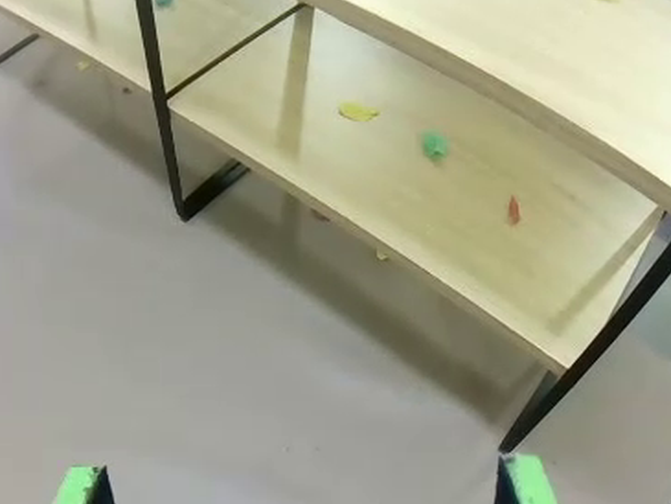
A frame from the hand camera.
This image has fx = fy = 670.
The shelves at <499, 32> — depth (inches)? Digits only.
13.9

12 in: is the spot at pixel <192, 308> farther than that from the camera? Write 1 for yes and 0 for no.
1

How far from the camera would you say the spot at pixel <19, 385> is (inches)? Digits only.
22.0

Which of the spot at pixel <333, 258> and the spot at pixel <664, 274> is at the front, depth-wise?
spot at pixel <664, 274>

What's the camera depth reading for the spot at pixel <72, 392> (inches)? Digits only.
22.1

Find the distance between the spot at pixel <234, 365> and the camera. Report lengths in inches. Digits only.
23.3

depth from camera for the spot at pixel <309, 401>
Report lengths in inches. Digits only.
22.8

